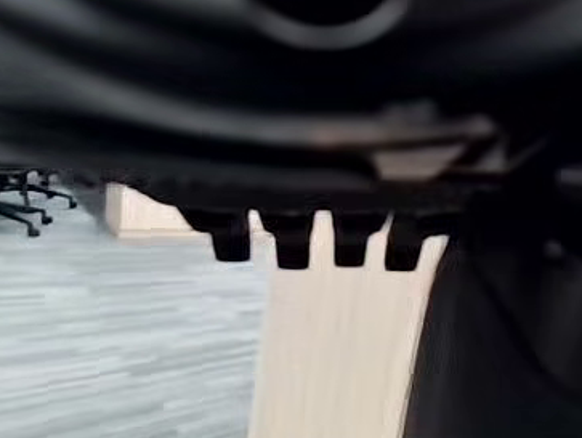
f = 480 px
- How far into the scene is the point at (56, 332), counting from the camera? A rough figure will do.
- around 1.4 m
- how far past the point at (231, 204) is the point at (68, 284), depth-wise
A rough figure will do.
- around 1.6 m
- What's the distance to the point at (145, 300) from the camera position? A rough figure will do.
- around 1.7 m
